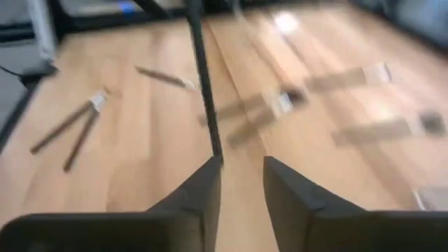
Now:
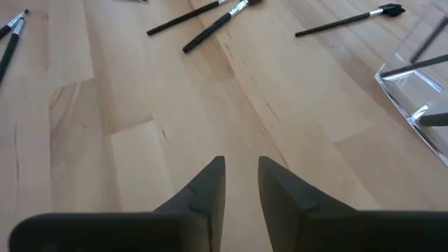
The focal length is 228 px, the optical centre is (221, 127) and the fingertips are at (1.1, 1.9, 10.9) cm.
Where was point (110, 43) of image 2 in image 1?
[166, 124]
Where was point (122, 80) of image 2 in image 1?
[172, 163]
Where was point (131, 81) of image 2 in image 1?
[180, 165]
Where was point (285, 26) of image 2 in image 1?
[326, 132]
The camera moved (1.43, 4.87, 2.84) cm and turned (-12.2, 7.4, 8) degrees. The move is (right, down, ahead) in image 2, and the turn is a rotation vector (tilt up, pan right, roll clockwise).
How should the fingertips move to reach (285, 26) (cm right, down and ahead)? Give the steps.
In image 1: (326, 132)
Lens distortion: small
With the camera's turn undone = (326, 132) rotated by (12.2, -7.4, -8) degrees = (291, 72)
Parallax in y = 72 - 26 = 46 px
Pixels from centre = 72 - 127 = -55 px
Depth = (focal length * move down - pixels from centre * move ahead) / parallax = (228 * 4.87 - (-55) * 2.84) / 46 = (1110.36 - (-156.2)) / 46 = 1266.56 / 46 = 27.5 cm
Right of the camera = (x - centre x) * depth / focal length = (285 - 221) * 27.5 / 228 = 7.7 cm
Down from the camera = (y - centre y) * depth / focal length = (26 - 127) * 27.5 / 228 = -12.2 cm
Offset = (right, down, depth) - fingertips = (7.7, -12.2, 27.5) - (1.1, 1.9, 10.9) = (6.6, -14.1, 16.6) cm
If I closed now, would that point be between the fingertips? no
